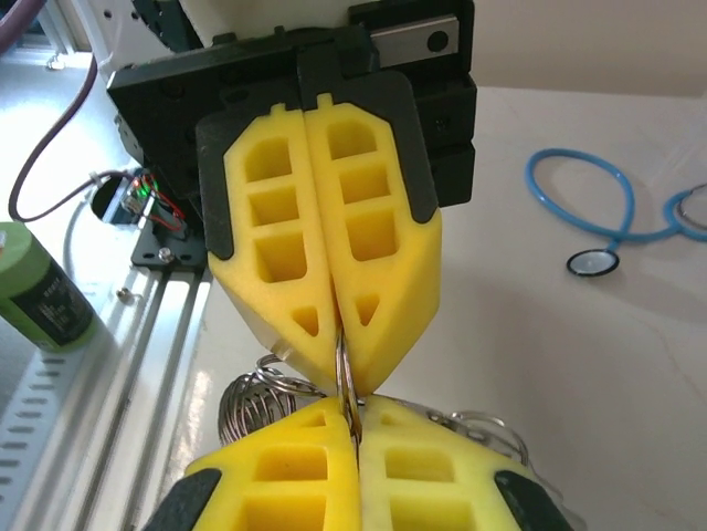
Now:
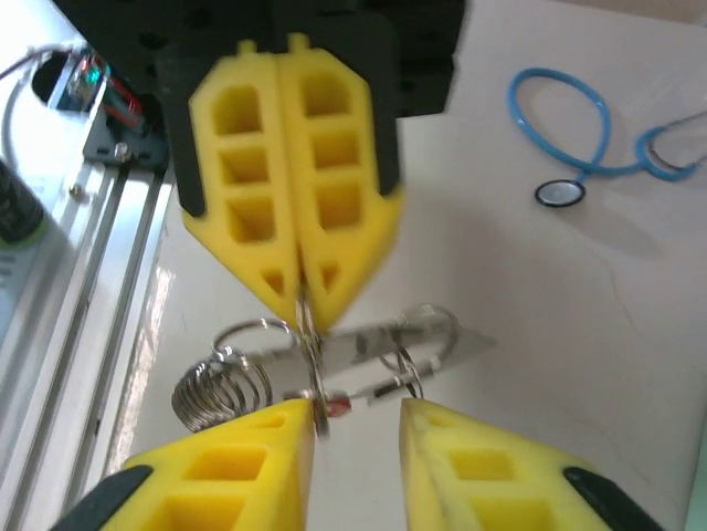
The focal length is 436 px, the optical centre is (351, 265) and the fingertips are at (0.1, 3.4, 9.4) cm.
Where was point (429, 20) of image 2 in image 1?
[442, 106]
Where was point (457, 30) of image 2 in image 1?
[473, 115]
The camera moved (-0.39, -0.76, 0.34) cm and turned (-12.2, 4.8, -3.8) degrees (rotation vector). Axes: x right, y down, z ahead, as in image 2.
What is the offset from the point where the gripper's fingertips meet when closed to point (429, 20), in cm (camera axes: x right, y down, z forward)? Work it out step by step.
Same point in image 1: (442, 106)
Lens distortion: small
Without the rotation = (442, 106) rotated by (12.2, -4.8, 3.8) degrees = (427, 0)
Disparity in y = 0 - 20 = -20 px
Pixels from centre = 0 - 265 = -265 px
Depth = (focal length × move down - pixels from centre × move ahead) / disparity = (436 × (-0.76) - (-265) × 0.34) / (-20) = (-331.36 - (-90.1)) / (-20) = -241.26 / (-20) = 12.1 cm
Right of the camera = (x - centre x) × depth / focal length = (429 - 351) × 12.1 / 436 = 2.2 cm
Down from the camera = (y - centre y) × depth / focal length = (20 - 265) × 12.1 / 436 = -6.8 cm
From the fingertips = (right, down, depth) - fingertips = (2.2, -6.8, 12.1) - (0.1, 3.4, 9.4) = (2.1, -10.2, 2.7) cm
Between the fingers? no
